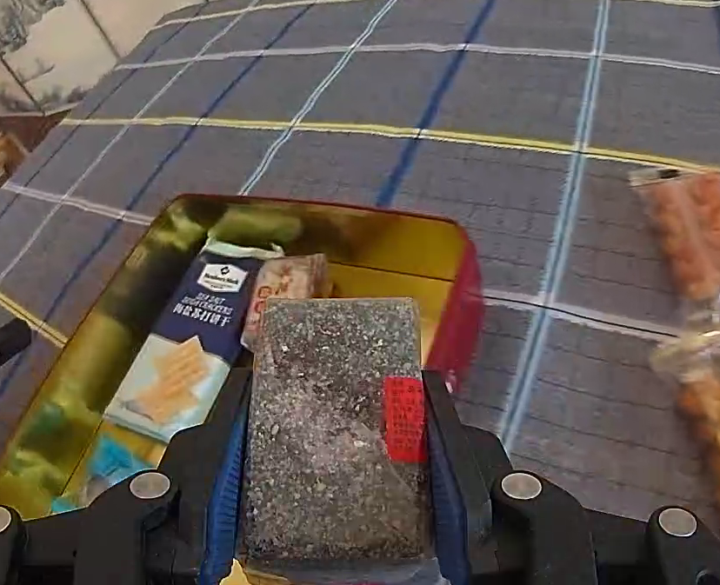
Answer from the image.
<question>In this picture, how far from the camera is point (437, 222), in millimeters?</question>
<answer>Around 220 mm.</answer>
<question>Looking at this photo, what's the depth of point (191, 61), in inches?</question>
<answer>Close to 21.0 in.</answer>
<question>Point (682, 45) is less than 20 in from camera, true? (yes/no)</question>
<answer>Yes</answer>
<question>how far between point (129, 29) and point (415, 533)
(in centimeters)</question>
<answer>The distance is about 129.7 cm.</answer>
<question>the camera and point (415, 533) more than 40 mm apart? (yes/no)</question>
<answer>Yes</answer>
